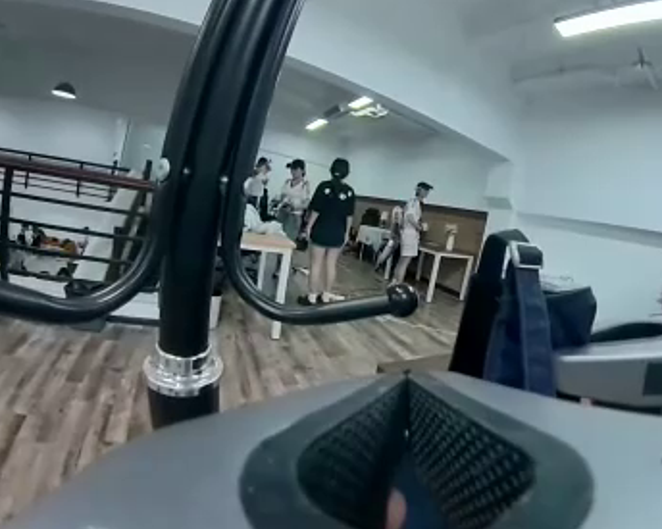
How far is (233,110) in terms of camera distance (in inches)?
5.90

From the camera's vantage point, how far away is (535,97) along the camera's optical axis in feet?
8.618

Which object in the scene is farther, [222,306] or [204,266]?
[222,306]

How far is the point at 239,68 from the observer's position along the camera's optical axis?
0.142 metres

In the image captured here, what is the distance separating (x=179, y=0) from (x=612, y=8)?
117.78 inches

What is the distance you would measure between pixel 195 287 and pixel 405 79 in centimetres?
273.1

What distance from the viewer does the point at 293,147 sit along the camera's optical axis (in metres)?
4.854

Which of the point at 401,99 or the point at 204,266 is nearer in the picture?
the point at 204,266

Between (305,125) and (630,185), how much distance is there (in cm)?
474.4

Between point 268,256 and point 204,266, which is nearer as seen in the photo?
point 204,266

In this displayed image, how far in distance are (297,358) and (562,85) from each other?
387.3cm

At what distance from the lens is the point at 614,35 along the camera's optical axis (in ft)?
4.187

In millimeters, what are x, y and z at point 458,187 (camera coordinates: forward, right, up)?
(3727, 1793, 1081)

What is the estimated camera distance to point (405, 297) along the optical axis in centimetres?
17.2

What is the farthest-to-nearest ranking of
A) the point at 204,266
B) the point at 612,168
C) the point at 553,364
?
the point at 612,168 → the point at 204,266 → the point at 553,364

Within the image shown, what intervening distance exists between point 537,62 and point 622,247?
2.266 meters

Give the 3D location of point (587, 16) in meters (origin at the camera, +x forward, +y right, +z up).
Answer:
(1.014, 1.639, 1.652)

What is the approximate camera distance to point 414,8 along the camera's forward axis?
2.031 m

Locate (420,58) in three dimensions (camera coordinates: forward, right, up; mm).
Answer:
(2204, 764, 1924)

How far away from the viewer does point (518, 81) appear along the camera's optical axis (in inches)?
100.26

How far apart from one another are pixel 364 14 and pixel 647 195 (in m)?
3.150

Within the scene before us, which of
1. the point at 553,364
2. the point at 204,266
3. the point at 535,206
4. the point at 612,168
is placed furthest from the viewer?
the point at 535,206

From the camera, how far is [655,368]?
8.9cm
